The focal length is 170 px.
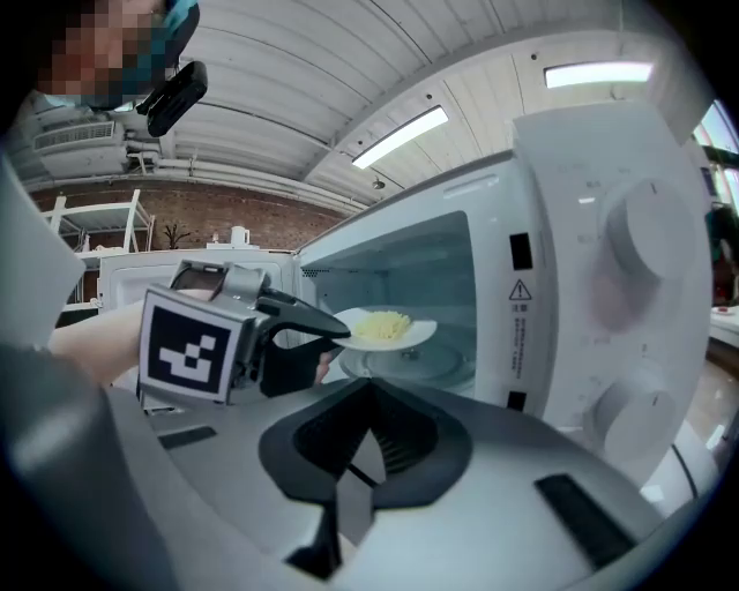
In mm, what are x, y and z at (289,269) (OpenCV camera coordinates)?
(-134, -39, 274)

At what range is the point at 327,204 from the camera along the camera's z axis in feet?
8.631

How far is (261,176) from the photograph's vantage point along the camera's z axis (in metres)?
1.653

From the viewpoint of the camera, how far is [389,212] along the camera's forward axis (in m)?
0.135

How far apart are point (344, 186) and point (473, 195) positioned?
3.141m

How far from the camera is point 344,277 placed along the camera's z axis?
0.354 meters

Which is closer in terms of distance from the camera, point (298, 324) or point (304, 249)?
point (298, 324)

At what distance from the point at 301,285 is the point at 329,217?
2.865 metres

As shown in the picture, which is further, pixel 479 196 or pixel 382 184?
pixel 382 184

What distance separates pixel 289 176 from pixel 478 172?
2970 mm

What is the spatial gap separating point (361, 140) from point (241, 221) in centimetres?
178.9

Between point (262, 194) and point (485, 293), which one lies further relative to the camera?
point (262, 194)

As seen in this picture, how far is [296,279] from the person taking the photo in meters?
0.282

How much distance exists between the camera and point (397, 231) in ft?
0.441

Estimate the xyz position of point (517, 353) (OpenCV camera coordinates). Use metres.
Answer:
(0.079, 0.033, 0.074)

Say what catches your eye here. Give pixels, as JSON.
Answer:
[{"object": "turntable", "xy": [410, 368]}]

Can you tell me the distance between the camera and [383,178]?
2505mm

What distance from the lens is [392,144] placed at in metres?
1.415
